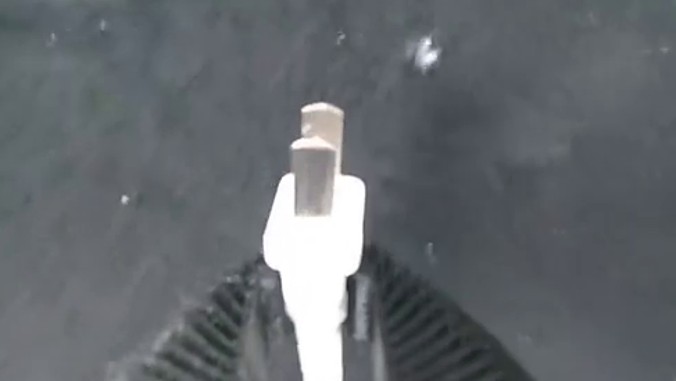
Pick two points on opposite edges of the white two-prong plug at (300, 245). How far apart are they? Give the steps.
Actual size ~ 1.8 cm
Endpoints: (264, 240), (360, 255)
Size in the image = sqrt((360 - 264)**2 + (255 - 240)**2) = 97 px
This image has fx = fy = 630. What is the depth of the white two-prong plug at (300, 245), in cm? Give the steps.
Depth = focal length * actual size / size in the image = 630 * 1.8 / 97 = 11.7 cm
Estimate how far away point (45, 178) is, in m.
0.15
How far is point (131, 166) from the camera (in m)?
0.15
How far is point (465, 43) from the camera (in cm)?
13.8
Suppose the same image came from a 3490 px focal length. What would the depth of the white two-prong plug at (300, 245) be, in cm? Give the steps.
Depth = focal length * actual size / size in the image = 3490 * 1.8 / 97 = 64.8 cm
